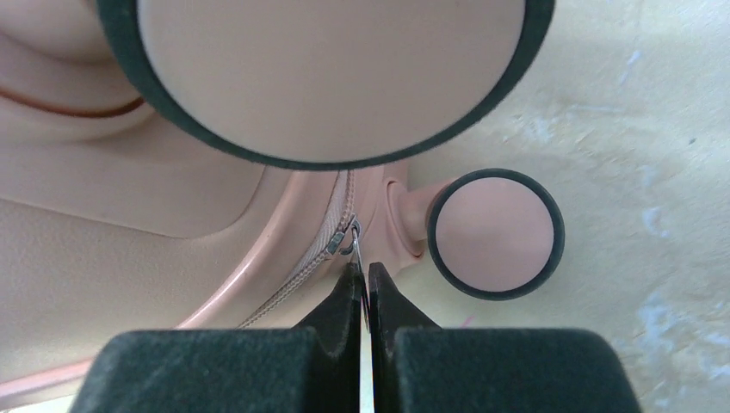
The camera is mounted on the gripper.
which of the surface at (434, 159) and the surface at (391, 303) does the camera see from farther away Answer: the surface at (434, 159)
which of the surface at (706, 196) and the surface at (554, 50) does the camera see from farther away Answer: the surface at (554, 50)
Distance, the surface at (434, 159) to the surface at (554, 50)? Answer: 9.2 cm
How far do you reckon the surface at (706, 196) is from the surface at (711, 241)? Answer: 2.0 cm
